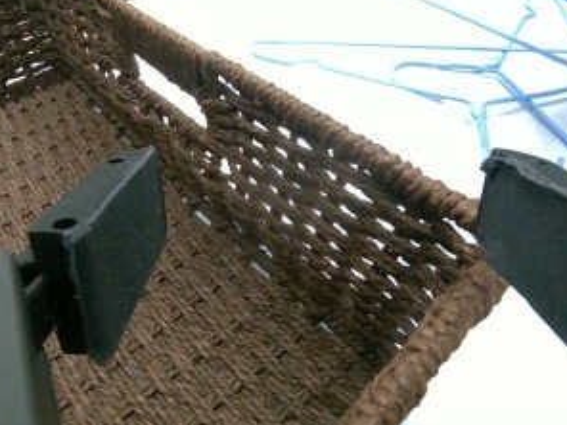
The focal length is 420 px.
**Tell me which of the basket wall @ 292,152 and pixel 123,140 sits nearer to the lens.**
The basket wall @ 292,152.

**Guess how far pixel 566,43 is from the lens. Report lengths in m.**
0.416 m.

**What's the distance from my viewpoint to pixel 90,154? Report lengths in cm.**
30.1 cm.

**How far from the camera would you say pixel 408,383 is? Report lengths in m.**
0.085 m.

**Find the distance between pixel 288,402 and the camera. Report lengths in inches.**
7.5 in.

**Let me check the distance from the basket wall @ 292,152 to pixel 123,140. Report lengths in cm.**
19.0 cm.

